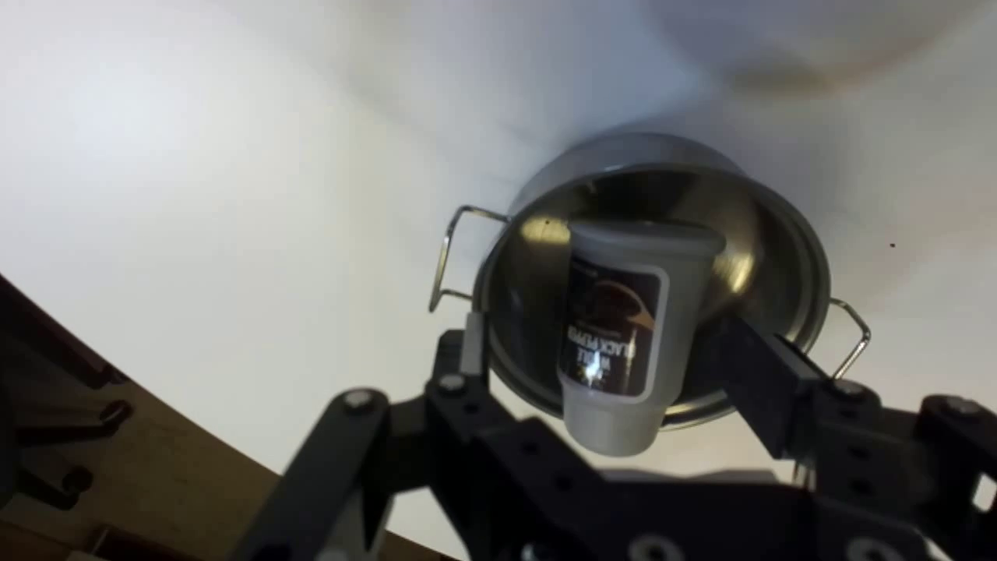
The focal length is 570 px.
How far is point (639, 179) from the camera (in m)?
0.167
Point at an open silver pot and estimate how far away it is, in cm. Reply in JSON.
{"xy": [814, 268], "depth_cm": 15.0}
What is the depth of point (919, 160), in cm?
17.0
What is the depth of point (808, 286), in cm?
15.5
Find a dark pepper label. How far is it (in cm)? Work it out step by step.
Position in the image: (611, 327)
Edges: (564, 320), (654, 333)
Apparent span = √((654 - 564)² + (333 - 320)²) = 91 px
True span ≈ 2.6 cm
Depth = focal length × true span / apparent span = 570 × 2.6 / 91 = 16.3 cm
